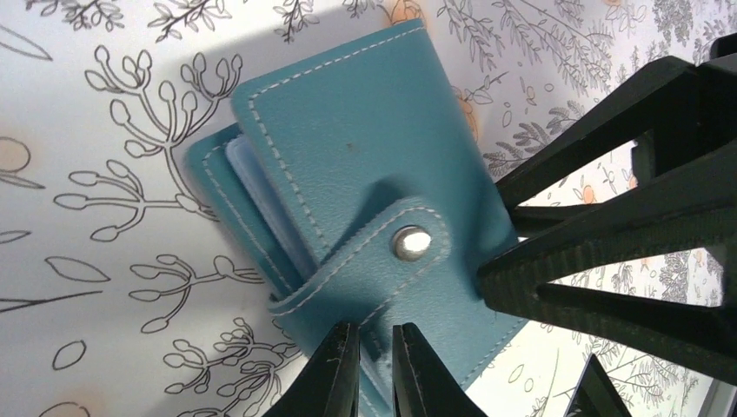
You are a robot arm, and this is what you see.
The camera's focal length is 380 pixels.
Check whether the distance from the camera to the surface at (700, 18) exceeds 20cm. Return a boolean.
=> true
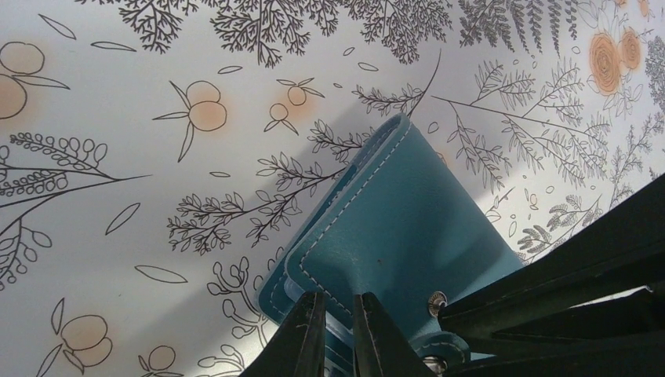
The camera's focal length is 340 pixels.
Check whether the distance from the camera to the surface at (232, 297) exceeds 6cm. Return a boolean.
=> true
